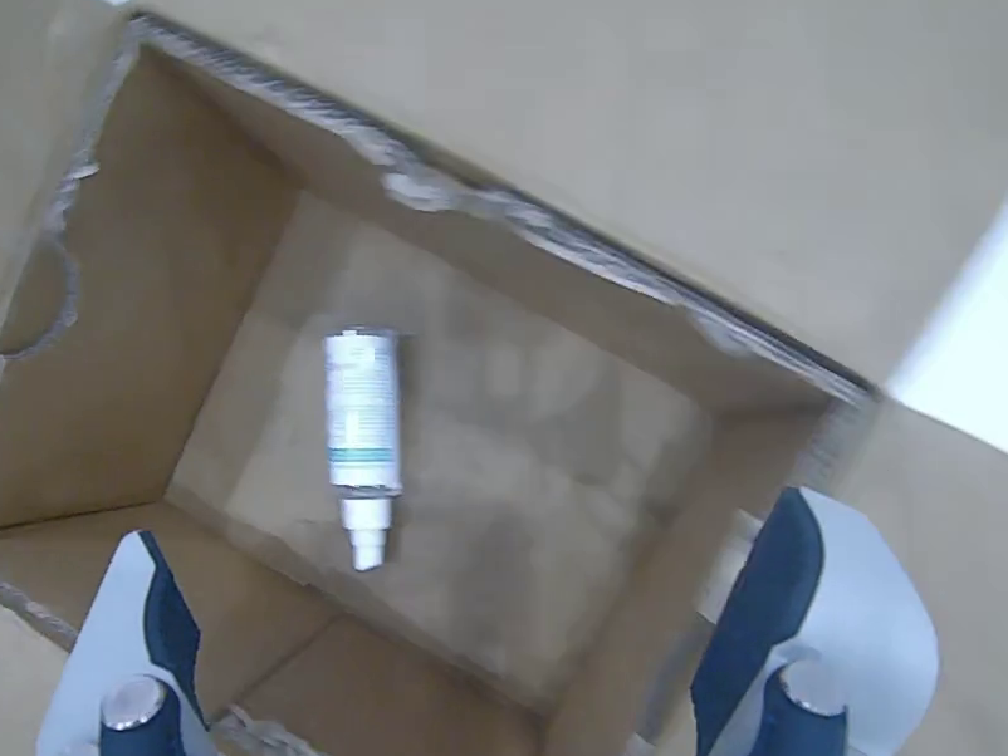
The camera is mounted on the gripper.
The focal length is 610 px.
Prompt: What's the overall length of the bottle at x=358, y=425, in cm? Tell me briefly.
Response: Estimated 13.8cm.

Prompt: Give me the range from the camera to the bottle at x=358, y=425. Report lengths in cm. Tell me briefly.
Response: Approximately 33.3cm.

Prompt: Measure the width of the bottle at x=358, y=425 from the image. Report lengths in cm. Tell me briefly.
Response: Close to 4.1cm.

